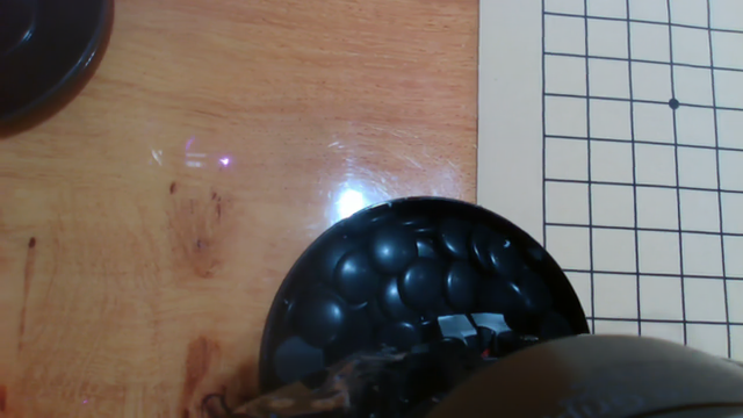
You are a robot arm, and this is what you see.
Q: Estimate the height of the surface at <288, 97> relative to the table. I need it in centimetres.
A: 0.0
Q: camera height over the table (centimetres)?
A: 25.3
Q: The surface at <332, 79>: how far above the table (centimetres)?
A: 0.0
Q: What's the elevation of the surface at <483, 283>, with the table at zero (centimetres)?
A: 3.7
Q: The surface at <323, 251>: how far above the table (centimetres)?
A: 4.1
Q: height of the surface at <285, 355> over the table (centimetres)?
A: 3.6
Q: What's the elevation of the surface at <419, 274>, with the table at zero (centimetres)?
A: 3.6
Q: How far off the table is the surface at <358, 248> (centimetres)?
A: 3.6
